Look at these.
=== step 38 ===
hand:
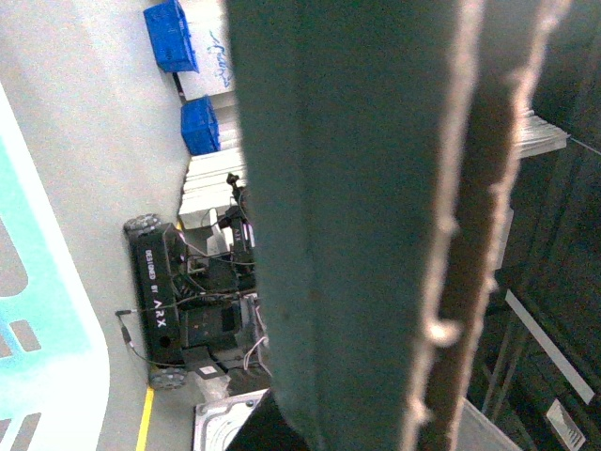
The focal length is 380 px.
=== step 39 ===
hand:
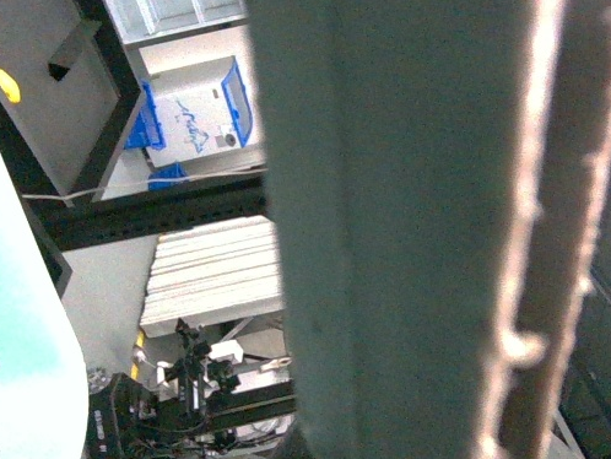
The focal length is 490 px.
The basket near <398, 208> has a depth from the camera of 0.05 metres.
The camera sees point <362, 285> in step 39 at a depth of 0.06 metres.
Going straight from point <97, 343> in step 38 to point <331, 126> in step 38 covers 0.24 metres.
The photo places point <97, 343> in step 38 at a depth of 0.24 metres.
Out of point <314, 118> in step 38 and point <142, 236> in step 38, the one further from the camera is point <142, 236> in step 38.
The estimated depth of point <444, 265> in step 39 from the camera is 0.05 metres.
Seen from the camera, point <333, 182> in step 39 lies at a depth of 0.06 metres.
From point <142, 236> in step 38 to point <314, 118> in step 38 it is 1.41 metres.
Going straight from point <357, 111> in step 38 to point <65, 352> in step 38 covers 0.25 metres.
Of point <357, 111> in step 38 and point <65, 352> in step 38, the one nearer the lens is point <357, 111> in step 38.
